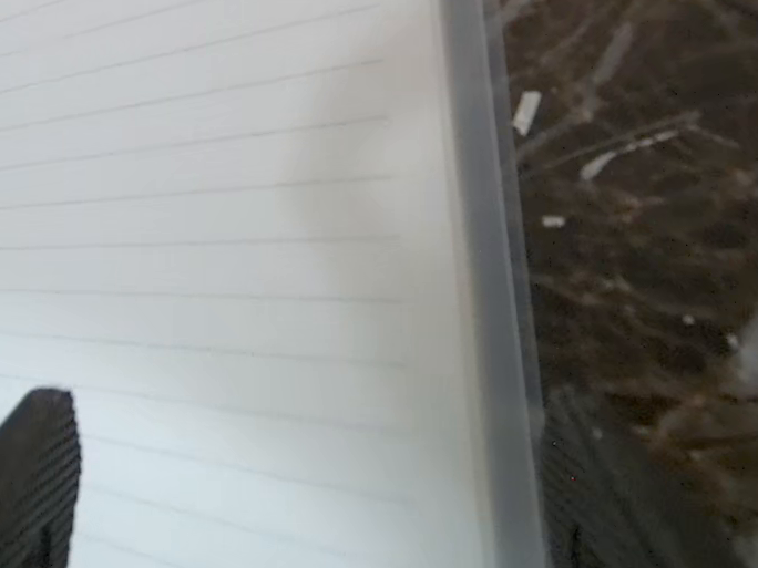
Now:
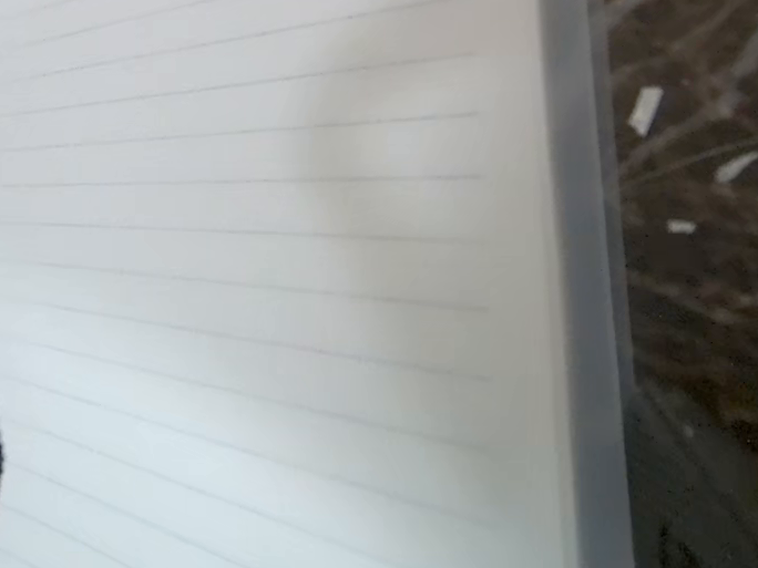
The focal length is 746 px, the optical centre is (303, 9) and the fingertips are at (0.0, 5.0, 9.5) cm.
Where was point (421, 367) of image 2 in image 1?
[343, 360]
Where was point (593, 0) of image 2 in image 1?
[485, 16]
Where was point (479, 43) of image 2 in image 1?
[388, 54]
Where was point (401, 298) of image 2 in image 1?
[326, 297]
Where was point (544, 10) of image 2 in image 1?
[445, 25]
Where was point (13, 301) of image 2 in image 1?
out of view
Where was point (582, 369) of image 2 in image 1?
[491, 360]
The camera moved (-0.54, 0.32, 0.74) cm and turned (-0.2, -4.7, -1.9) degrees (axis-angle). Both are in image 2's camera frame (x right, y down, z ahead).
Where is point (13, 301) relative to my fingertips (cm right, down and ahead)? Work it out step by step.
Match in image 1: out of view, so can't triangulate
Estimated depth ≈ 20.0 cm
Right of the camera ≈ -7.8 cm
Down from the camera ≈ 7.3 cm
From the fingertips = (right, down, depth) - fingertips = (-7.8, 7.3, 20.0) - (0.0, 5.0, 9.5) = (-7.8, 2.3, 10.5) cm
Is that point where the fingertips would close? no
